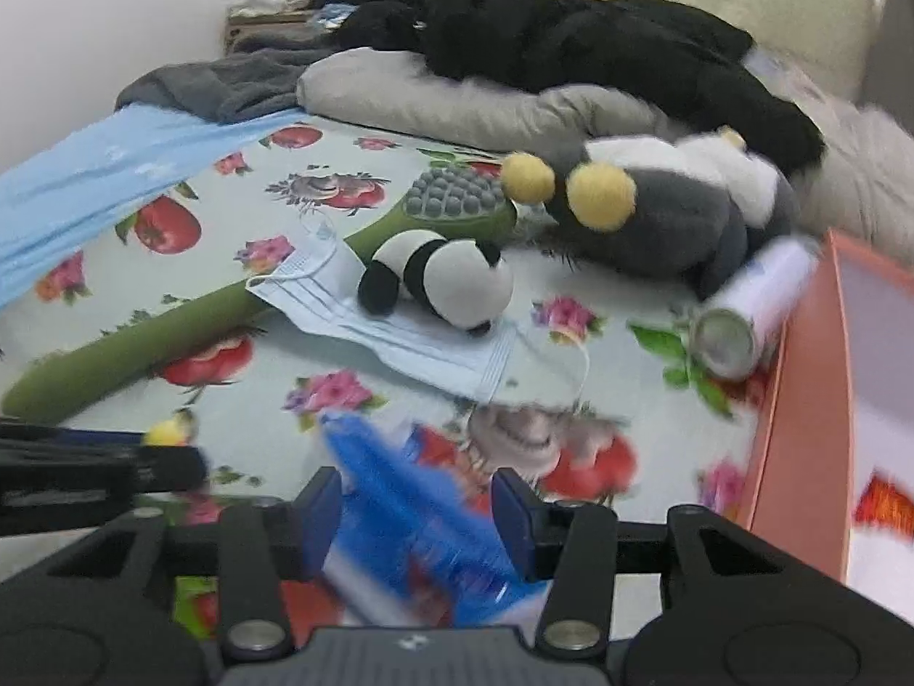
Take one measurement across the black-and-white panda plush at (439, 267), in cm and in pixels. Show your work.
Physical span ≈ 5.0 cm
Edges: (431, 312), (445, 239)
Span in pixels = √((445 - 431)² + (312 - 239)²) = 74 px
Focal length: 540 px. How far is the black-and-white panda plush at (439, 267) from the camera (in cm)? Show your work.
Depth = focal length × physical span / span in pixels = 540 × 5.0 / 74 = 36.5 cm
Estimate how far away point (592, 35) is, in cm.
60.1
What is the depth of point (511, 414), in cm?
32.3
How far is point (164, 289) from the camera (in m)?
0.399
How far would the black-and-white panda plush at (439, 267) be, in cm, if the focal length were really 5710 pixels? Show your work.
Depth = focal length × physical span / span in pixels = 5710 × 5.0 / 74 = 385.8 cm
